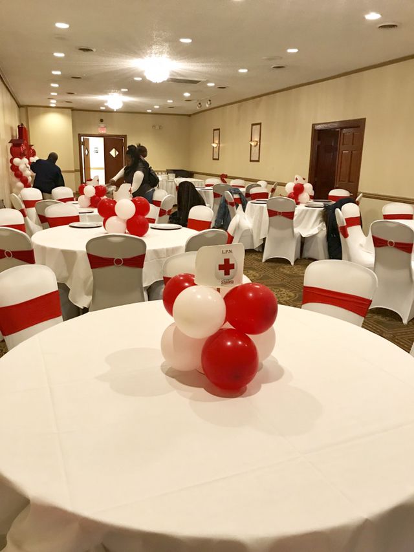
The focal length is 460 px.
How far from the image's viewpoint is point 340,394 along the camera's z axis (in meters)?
1.43

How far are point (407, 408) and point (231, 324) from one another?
0.58 metres

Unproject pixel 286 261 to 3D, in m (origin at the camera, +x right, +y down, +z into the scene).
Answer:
(1.20, -0.22, 6.93)

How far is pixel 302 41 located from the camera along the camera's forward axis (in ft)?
21.1

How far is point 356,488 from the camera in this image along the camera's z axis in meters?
1.04

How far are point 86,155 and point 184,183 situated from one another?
10.4 m

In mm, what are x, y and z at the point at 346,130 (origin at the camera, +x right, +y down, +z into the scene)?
(2718, -2832, 8922)

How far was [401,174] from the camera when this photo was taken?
7586 millimetres

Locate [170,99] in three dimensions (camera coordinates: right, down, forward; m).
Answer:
(-1.04, -5.04, 13.07)

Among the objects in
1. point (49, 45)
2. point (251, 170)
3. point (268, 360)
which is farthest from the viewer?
point (251, 170)

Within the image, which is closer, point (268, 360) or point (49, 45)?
point (268, 360)

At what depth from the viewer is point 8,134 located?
424 inches

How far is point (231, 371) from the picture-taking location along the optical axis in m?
1.35

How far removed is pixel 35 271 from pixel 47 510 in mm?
1547

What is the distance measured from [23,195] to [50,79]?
4317 millimetres

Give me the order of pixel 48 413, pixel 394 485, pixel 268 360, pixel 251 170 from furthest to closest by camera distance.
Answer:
pixel 251 170 > pixel 268 360 > pixel 48 413 > pixel 394 485

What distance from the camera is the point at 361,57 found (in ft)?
24.1

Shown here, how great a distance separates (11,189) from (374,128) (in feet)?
26.7

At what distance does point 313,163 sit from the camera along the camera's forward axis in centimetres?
995

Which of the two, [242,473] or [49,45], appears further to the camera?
[49,45]

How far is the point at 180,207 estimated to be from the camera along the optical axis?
8.44m

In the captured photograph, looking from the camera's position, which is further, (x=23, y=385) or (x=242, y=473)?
(x=23, y=385)

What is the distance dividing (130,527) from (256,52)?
7434mm
